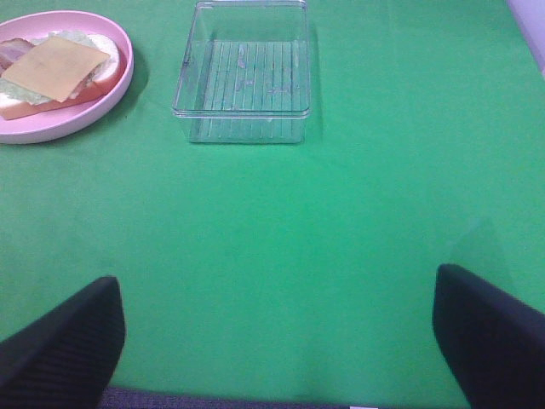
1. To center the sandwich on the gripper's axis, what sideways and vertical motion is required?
19.9 centimeters to the left, then 1.5 centimeters up.
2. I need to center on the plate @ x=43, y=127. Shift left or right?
Left.
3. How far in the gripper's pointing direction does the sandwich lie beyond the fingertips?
37.2 centimeters.
